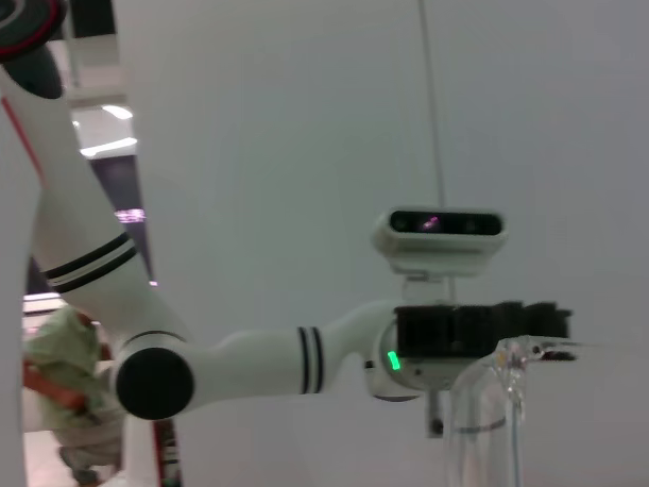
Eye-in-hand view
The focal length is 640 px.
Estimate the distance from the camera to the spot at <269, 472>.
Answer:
0.840 m
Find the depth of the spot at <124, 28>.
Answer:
0.807 m
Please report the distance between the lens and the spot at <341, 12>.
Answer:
0.798 m
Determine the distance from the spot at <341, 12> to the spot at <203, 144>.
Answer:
0.236 m
